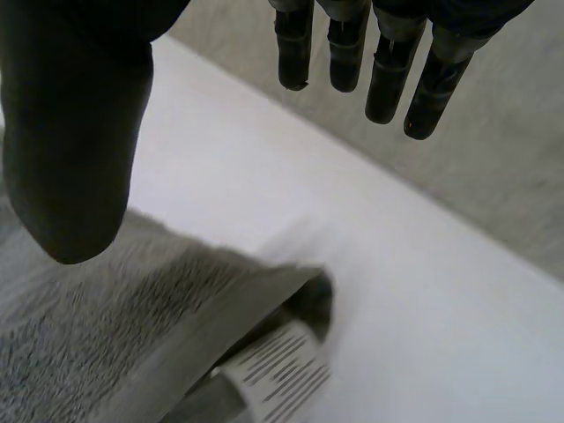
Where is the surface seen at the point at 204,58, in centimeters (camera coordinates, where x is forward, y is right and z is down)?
(71.7, -15.5, -31.1)

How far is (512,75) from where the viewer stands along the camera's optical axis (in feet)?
1.541

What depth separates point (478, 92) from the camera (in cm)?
49.6

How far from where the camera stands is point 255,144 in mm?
494

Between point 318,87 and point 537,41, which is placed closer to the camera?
point 537,41

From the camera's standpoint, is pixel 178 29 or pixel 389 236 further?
pixel 178 29

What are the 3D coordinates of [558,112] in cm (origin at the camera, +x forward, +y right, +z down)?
(45.8, 37.2, -12.8)

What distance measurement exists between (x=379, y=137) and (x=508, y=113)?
0.187 m

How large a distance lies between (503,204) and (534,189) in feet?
0.143

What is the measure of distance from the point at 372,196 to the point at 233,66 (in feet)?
1.311

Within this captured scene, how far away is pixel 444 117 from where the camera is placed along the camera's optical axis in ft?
1.736

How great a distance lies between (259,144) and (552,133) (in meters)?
0.402

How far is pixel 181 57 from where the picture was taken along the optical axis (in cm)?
67.0

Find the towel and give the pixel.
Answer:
[106,334]

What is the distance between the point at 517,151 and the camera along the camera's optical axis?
0.496m

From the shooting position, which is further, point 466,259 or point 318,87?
point 318,87

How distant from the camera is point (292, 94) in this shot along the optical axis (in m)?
0.653

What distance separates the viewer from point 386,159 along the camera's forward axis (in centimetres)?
59.9
